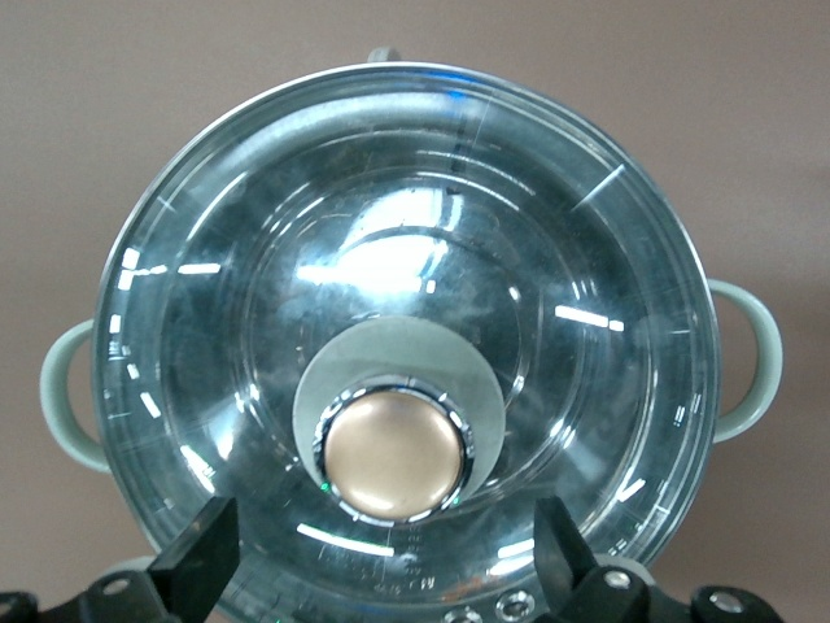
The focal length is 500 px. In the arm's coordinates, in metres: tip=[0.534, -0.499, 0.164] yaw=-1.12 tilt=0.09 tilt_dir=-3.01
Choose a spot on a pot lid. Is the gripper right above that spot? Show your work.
Pot lid: at (415, 325)
Where the gripper would land: (411, 366)
Gap right in the picture: about 0.010 m
Gap up in the picture: about 0.060 m
Picture right, in the arm's axes = (cos(yaw), sin(yaw)) = (cos(-1.12), sin(-1.12)) = (0.436, -0.900)
Picture up, in the arm's axes = (-sin(yaw), cos(yaw)) = (0.900, 0.436)
Move = gap right * picture right + gap up * picture up = 0.010 * (0.436, -0.900) + 0.060 * (0.900, 0.436) = (0.058, 0.017) m
New position = tip + move = (0.534, -0.499) + (0.058, 0.017) = (0.592, -0.482) m
Distance to move = sqrt(0.058^2 + 0.017^2) = 0.060 m
Lined up (within 0.02 m)? 0.060 >= 0.02, so no
